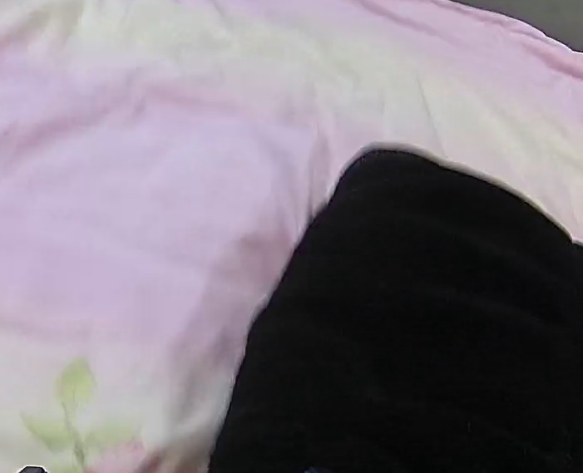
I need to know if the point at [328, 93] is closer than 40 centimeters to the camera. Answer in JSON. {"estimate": false}
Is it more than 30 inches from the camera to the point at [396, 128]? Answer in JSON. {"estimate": false}
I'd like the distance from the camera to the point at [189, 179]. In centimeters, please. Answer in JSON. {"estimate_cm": 35.2}
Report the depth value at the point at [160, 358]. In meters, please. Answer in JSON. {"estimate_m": 0.246}
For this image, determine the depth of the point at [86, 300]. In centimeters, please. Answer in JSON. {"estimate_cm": 25.8}
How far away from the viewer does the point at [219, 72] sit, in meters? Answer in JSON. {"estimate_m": 0.474}
